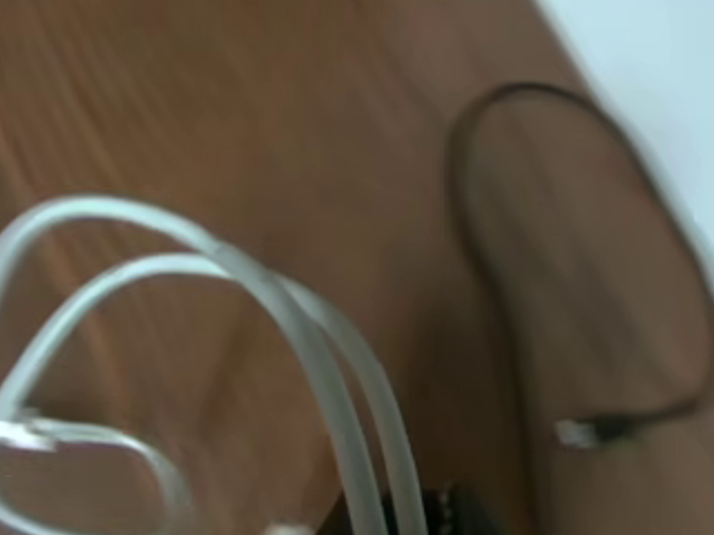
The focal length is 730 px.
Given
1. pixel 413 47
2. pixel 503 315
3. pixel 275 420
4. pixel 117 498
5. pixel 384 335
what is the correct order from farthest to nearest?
pixel 413 47, pixel 503 315, pixel 384 335, pixel 275 420, pixel 117 498

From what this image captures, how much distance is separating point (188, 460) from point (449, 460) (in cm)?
12.0

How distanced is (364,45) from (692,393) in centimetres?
27.8

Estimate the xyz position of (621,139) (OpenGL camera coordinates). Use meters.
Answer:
(0.175, 0.085, -0.467)

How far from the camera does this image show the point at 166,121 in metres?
0.359

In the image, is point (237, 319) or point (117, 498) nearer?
point (117, 498)

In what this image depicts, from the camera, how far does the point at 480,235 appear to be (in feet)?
1.306

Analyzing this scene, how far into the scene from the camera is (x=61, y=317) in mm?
306

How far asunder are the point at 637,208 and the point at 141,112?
29.8cm

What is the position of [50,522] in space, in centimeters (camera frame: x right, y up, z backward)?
(-11.4, -9.6, -28.0)

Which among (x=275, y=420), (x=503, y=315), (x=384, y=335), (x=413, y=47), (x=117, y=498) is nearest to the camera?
(x=117, y=498)

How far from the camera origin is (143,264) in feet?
1.072

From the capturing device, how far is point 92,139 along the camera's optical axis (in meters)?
0.343

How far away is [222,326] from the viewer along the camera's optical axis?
0.330 m

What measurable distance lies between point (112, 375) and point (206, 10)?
7.95 inches

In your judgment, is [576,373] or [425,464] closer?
[425,464]

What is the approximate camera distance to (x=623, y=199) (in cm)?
44.8

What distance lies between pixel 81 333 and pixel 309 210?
0.396ft

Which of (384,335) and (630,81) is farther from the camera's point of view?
(630,81)

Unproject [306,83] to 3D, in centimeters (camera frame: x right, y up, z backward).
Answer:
(-2.6, 10.0, -39.6)

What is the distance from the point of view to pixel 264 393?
325 millimetres

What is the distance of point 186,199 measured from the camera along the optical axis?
0.348 m

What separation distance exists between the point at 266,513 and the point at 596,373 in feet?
0.635
